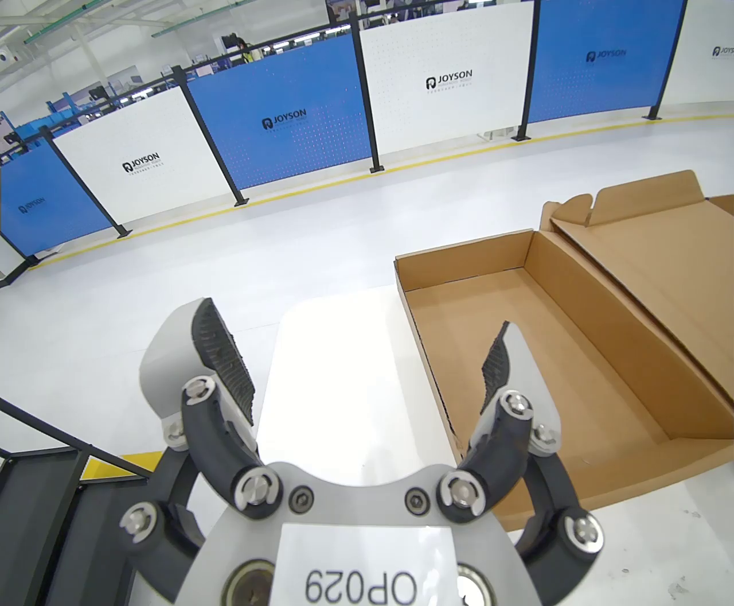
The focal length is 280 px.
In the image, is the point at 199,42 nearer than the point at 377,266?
No

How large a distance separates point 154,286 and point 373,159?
6.927ft

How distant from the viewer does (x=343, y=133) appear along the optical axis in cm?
237.5

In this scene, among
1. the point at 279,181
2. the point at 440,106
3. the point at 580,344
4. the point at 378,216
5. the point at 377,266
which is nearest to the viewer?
the point at 580,344

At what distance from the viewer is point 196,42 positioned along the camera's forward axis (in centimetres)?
283.8

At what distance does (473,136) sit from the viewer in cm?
258.1

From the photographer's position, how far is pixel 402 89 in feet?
7.07

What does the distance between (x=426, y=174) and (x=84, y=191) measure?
3.11 metres

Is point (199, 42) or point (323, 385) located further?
point (199, 42)

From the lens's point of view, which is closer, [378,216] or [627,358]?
[627,358]

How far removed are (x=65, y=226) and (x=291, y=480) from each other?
390.1 centimetres

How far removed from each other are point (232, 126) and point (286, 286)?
63.31 inches

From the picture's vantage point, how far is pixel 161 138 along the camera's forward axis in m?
2.20

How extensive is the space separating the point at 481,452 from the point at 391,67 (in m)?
2.75

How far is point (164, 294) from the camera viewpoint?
1.86 meters

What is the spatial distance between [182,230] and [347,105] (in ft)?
6.03

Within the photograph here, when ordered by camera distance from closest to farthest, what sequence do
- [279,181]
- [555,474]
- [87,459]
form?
[555,474] < [87,459] < [279,181]

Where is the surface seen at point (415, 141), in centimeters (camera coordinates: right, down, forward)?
(55.0, -151.1, 246.4)

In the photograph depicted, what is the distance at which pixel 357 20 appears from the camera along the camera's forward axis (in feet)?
6.10

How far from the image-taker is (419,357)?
0.36m

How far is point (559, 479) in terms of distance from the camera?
0.241 ft

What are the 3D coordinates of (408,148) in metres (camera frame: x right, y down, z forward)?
(0.498, -1.475, 2.525)

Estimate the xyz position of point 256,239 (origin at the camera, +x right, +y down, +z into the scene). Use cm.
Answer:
(-76.7, -53.0, 212.0)
